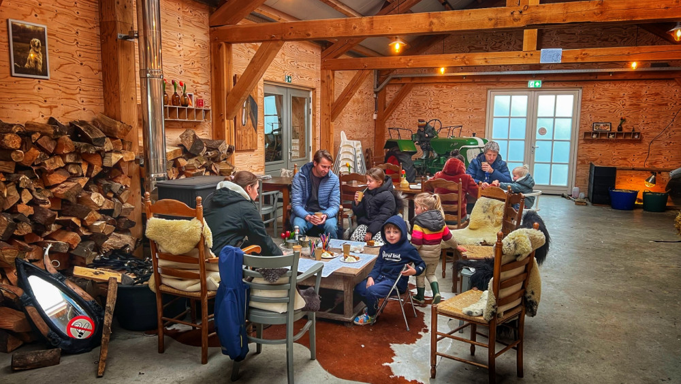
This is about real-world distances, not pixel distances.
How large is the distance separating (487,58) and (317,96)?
307 cm

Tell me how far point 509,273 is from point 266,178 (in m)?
4.15

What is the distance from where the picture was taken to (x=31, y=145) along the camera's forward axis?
11.5 ft

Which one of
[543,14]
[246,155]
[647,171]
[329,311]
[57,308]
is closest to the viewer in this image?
[57,308]

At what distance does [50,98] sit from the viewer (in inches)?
158

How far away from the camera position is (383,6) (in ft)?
30.6

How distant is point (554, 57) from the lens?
575 centimetres

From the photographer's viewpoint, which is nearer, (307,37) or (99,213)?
(99,213)

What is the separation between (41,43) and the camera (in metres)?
3.93

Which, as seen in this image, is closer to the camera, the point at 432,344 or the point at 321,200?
the point at 432,344

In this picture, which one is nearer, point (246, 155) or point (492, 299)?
point (492, 299)

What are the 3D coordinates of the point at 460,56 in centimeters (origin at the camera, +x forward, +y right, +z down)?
(819, 206, -231)

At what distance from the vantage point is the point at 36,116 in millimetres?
3914

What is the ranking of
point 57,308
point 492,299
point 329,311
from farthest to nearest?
point 329,311, point 57,308, point 492,299

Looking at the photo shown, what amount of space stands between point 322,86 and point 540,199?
5.56 meters

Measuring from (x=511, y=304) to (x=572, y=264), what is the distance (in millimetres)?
3122

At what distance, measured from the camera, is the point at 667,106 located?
10.5m

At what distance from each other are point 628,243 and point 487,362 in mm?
4699

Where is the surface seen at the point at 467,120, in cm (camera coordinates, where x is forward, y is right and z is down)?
(1206, 320, -180)

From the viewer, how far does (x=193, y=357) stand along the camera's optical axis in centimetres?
306

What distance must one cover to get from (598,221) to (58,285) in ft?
26.4

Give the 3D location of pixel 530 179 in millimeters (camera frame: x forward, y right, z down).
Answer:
(5566, 2213, -150)

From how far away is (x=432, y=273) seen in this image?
12.2ft
